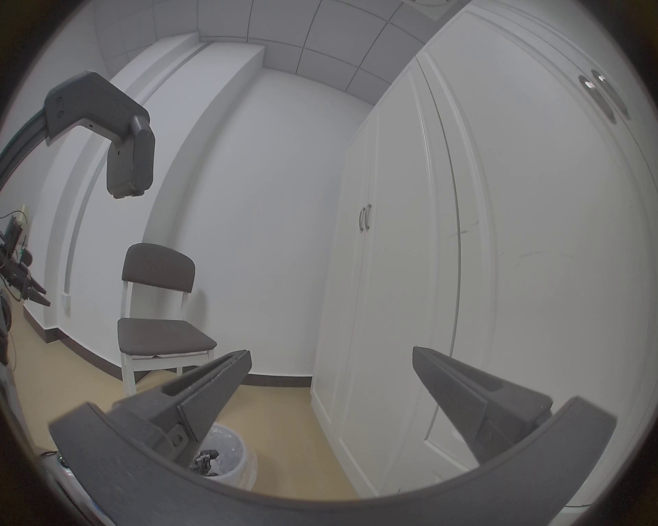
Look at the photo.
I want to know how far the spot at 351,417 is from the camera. 51.0 cm
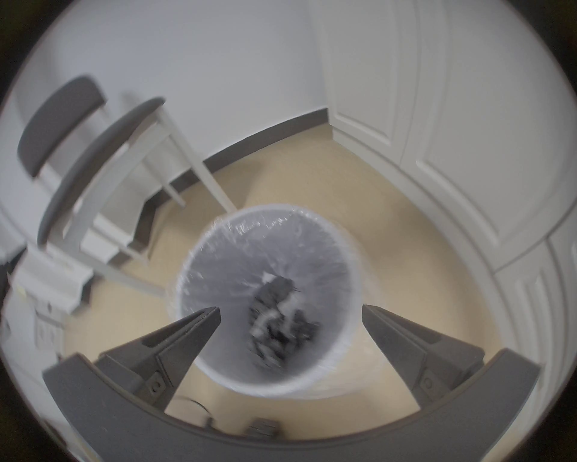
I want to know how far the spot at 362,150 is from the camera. 53.8 cm
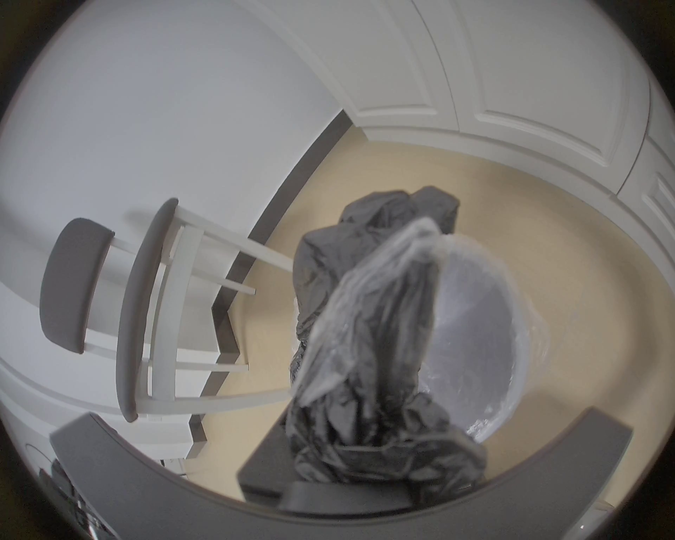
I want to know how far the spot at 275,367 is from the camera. 56.6 cm
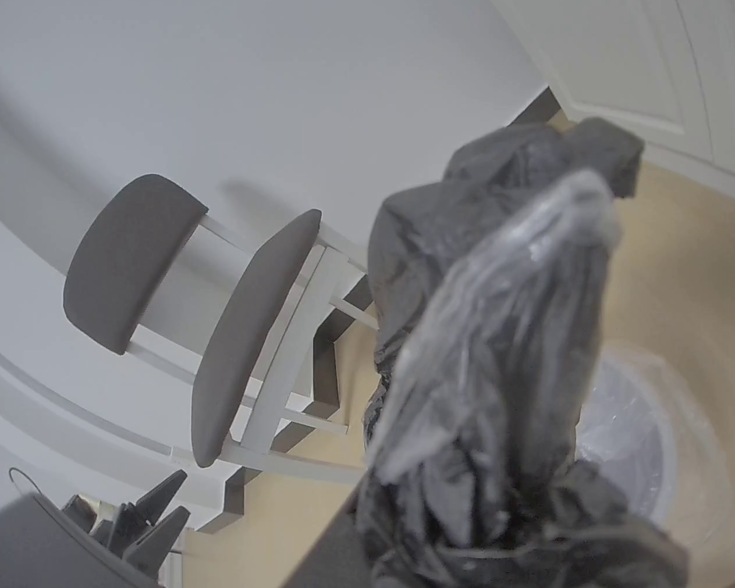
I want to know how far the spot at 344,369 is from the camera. 103.4 cm
